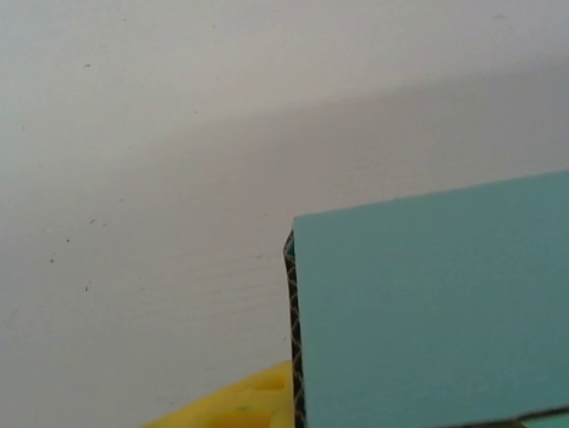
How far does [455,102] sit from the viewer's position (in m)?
0.162

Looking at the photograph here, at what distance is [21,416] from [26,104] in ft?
0.376

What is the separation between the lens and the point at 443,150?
0.157 meters

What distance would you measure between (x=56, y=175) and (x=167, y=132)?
0.044 meters

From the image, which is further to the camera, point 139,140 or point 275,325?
point 139,140

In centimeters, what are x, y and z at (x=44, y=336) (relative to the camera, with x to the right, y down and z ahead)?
(-7.9, 4.0, 16.1)

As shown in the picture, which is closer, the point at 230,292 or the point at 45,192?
the point at 230,292

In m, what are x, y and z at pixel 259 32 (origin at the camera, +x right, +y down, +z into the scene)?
(-0.010, -0.071, 0.185)

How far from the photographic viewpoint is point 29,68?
197 mm

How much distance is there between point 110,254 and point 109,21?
99 mm

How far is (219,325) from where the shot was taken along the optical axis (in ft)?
0.499

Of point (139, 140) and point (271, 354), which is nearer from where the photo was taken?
point (271, 354)

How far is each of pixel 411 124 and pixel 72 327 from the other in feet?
0.435

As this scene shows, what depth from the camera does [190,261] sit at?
0.160 metres

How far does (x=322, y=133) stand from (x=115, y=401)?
0.360 ft

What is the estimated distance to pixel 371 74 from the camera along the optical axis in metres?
0.171

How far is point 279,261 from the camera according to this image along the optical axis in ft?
0.509

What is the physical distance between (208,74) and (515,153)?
114 mm

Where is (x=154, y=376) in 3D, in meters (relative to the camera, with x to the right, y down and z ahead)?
(-0.040, 0.051, 0.150)

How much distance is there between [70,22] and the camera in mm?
201

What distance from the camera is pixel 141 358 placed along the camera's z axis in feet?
0.502
